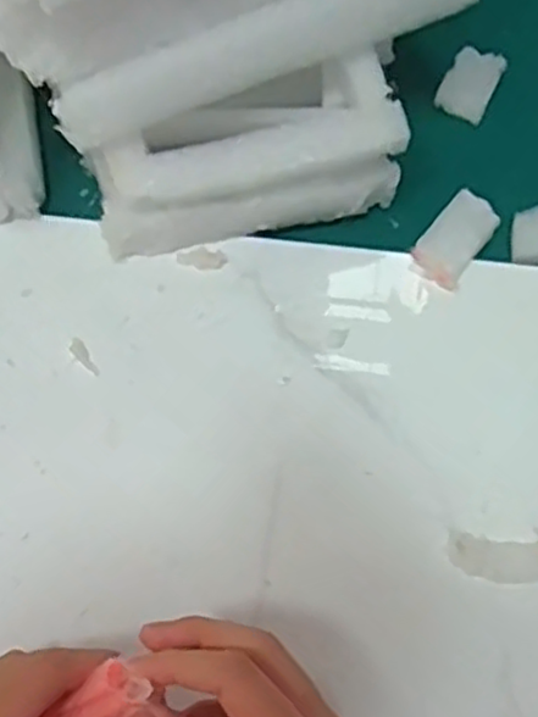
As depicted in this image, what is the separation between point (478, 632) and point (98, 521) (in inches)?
7.91

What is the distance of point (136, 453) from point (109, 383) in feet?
0.14

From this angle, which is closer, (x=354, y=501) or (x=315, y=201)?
(x=354, y=501)

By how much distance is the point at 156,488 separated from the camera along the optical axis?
42.1 centimetres

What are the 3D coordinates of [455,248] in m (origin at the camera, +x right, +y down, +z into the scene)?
(0.102, -0.058, 0.458)

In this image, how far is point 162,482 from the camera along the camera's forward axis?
42.2 centimetres

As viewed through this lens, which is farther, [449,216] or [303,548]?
[449,216]

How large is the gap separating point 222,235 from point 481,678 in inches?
10.66

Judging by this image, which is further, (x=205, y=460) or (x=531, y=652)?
(x=205, y=460)

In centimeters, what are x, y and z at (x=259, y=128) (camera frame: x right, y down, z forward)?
(-0.5, -11.3, 42.9)

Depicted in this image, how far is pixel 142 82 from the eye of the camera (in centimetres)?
40.8

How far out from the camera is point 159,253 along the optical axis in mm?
463

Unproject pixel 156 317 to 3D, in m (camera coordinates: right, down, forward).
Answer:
(-0.061, -0.021, 0.452)

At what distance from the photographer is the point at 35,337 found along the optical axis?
1.479 ft

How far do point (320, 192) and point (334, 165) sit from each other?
19 millimetres

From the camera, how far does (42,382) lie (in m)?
0.44

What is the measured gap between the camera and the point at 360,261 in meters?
0.46

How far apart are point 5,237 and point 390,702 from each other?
1.070 ft

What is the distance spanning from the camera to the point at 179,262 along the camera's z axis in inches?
18.18

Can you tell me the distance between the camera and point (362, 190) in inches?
18.04

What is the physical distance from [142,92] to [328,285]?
13.3 cm
